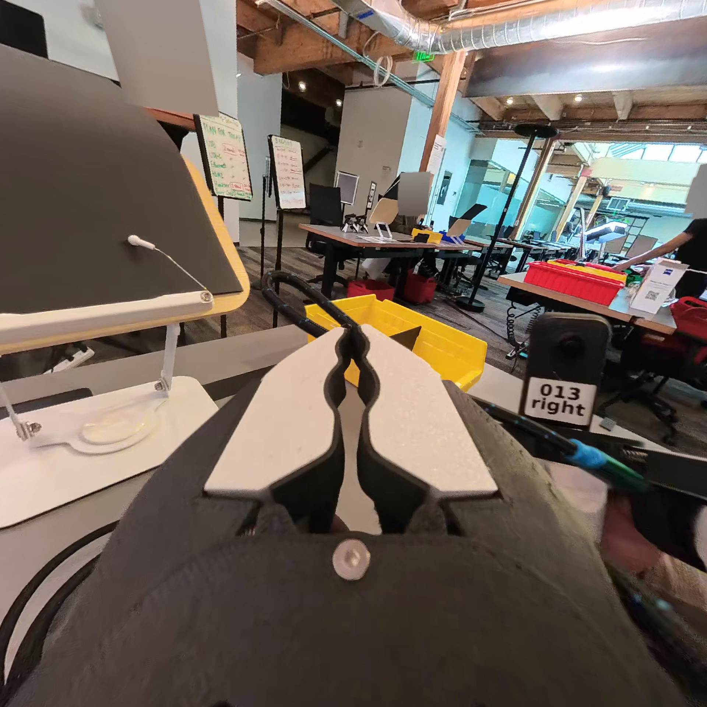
Question: Given 1000 millimeters, is the yellow bin @ (432, 336) nearer the camera than that? Answer yes or no.
Answer: Yes

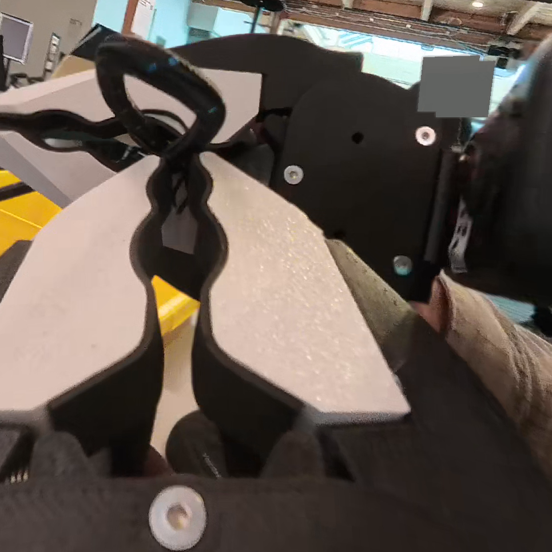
Question: Given 6000 millimeters, is point (23, 40) nearer the camera than that? Answer yes or no.
Answer: Yes

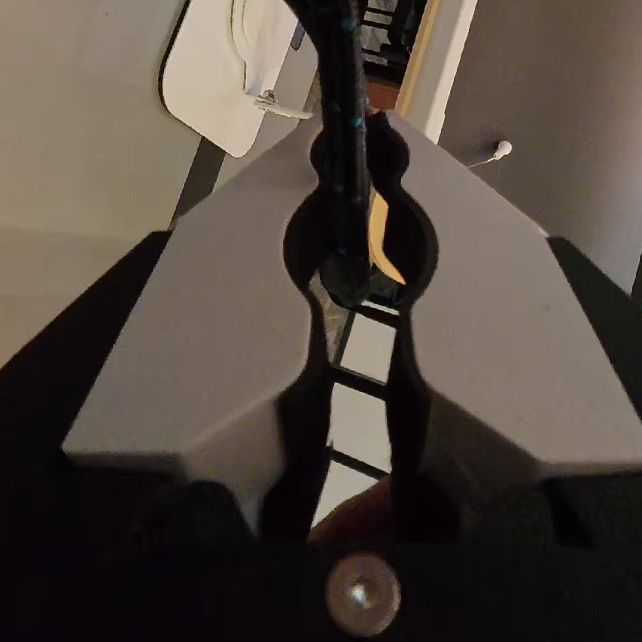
Question: Given 40 millimeters, is point (257, 600) nearer the camera than that? Answer yes or no.
Answer: No

